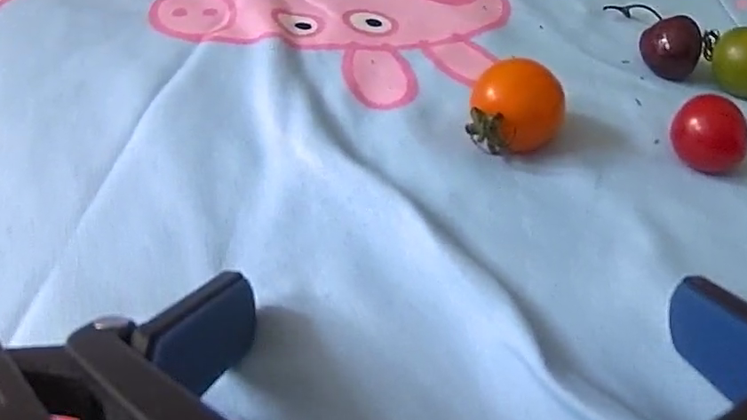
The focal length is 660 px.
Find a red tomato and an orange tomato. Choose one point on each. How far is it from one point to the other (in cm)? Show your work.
Red tomato: pixel (709, 126), depth ≈ 20.6 cm
Orange tomato: pixel (516, 99), depth ≈ 20.2 cm
Gap in the image plane ≈ 6.4 cm
Depth gap = 20.6 - 20.2 = 0.4 cm
Distance = √(gap in the image plane² + depth gap²) = √(6.4² + 0.4²) = 6.4 cm
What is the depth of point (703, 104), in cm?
21.0
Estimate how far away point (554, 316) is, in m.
0.156
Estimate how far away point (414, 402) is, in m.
0.134
